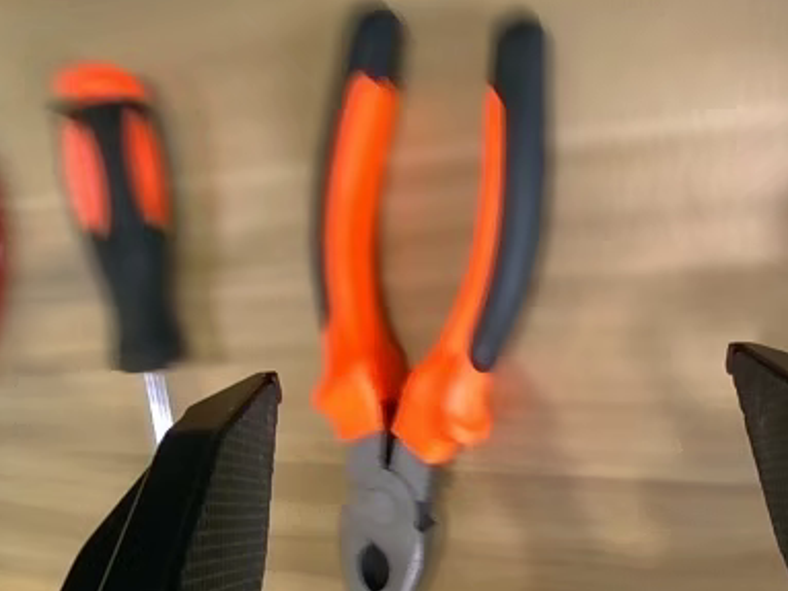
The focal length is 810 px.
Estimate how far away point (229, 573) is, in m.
0.097
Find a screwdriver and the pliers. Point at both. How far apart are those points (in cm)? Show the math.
Screwdriver: at (114, 159), depth ≈ 23.5 cm
Pliers: at (402, 421), depth ≈ 20.5 cm
Offset in the image plane ≈ 11.3 cm
Depth offset = 23.5 - 20.5 = 3.0 cm
Straight-line distance = √(offset in the image plane² + depth offset²) = √(11.3² + 3.0²) = 11.7 cm
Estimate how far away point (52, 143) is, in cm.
25.8
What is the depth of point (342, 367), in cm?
20.9
